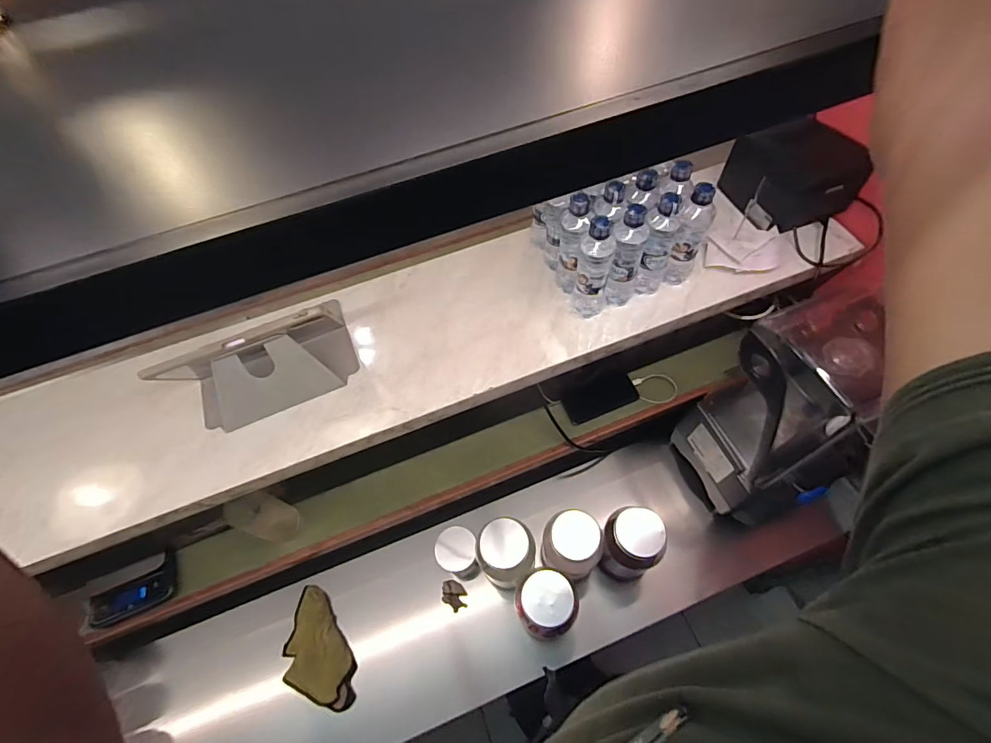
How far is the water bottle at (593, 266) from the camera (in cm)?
71.3
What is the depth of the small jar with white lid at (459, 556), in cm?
97.2
